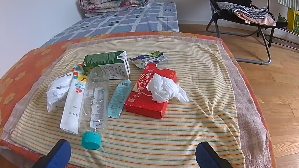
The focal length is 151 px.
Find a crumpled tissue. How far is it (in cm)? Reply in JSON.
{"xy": [165, 88], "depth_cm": 26.6}
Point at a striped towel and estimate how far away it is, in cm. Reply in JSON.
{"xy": [155, 147], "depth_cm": 24.3}
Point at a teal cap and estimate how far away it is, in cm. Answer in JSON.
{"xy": [91, 140], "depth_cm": 22.1}
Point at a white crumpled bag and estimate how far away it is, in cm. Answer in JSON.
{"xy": [57, 90], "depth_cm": 31.1}
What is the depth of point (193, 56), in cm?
42.0
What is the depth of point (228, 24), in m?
1.487
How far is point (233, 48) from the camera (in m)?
1.107
